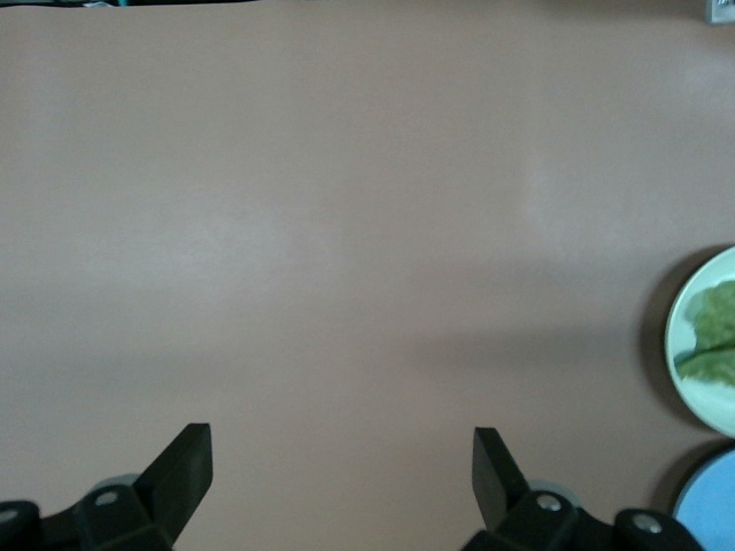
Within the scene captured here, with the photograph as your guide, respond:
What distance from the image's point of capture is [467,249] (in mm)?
456

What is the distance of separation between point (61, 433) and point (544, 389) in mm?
509

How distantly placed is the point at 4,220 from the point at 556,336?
1.924ft

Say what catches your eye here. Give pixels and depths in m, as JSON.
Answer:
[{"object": "mint plate", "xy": [703, 273], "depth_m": 0.437}, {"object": "lettuce", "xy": [716, 333], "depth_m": 0.445}]

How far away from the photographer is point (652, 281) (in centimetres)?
45.5

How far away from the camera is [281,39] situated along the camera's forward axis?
45.3cm

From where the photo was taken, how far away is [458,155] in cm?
45.4

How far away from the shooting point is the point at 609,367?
18.03 inches

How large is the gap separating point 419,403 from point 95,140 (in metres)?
0.432

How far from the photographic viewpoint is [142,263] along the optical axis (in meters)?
0.460

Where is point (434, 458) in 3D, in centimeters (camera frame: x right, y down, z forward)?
(6.6, 18.6, 46.2)

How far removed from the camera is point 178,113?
0.456 m

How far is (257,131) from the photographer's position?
1.494 ft

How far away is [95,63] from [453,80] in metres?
0.368

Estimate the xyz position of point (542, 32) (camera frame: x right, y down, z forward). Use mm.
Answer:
(175, -253, 450)
